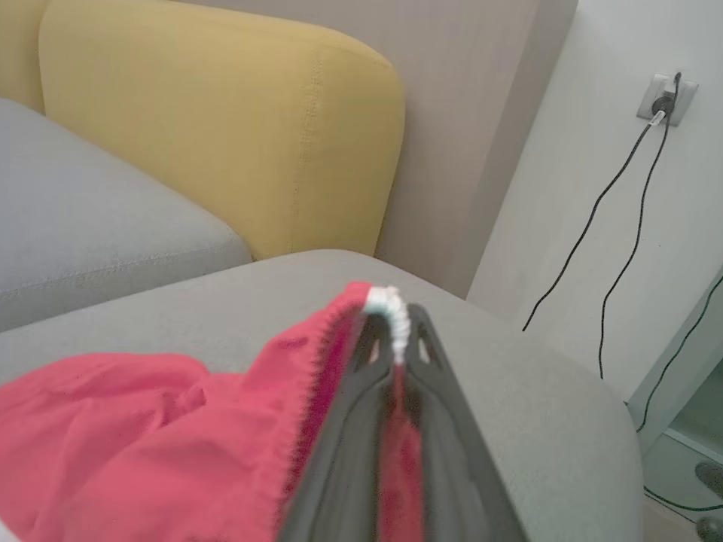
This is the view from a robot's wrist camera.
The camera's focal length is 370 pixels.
The depth at point <648, 368> is 0.827 meters.
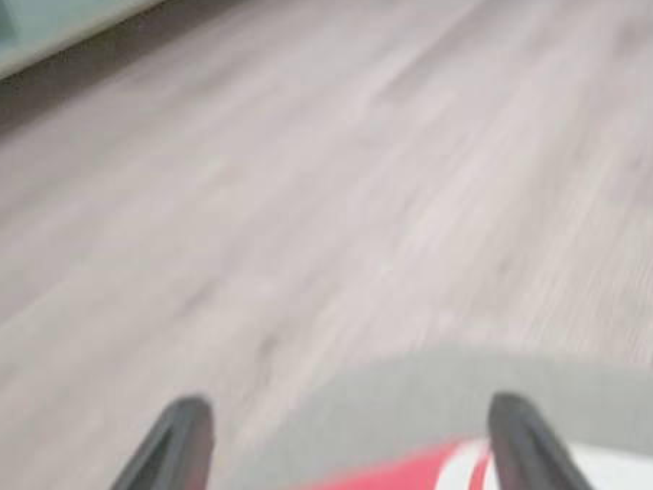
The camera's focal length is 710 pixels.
The depth at point <215, 152> is 1.494 meters.
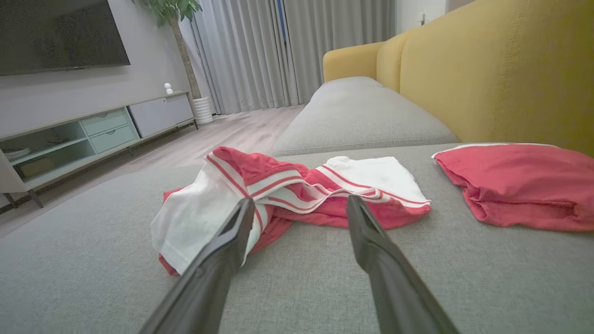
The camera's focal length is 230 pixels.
The depth at point <225, 55> is 3.649 meters.
